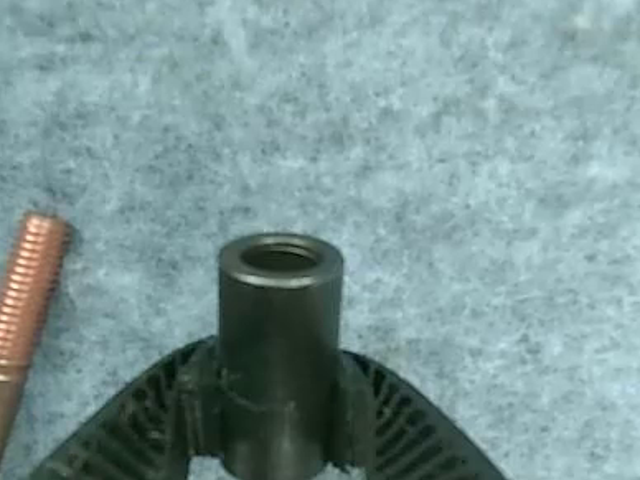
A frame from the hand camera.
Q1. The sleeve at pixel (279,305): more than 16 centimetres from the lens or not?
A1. no

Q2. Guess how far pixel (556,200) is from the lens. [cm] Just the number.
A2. 12.8

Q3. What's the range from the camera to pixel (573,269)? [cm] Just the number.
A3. 12.9

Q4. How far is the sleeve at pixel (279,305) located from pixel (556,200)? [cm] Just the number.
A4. 5.5

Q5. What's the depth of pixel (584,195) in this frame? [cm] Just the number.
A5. 12.8

